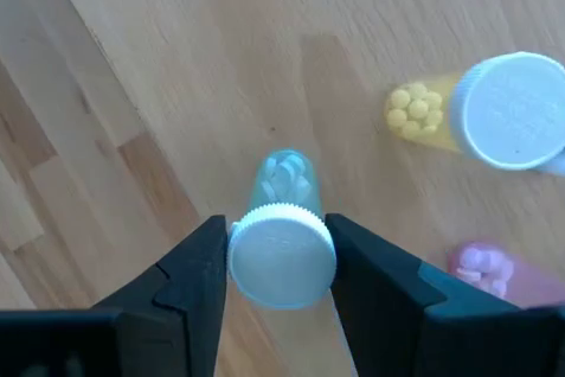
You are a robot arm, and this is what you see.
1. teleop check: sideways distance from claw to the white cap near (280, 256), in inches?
left by 0.1in
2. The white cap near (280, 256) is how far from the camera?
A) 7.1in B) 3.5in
B
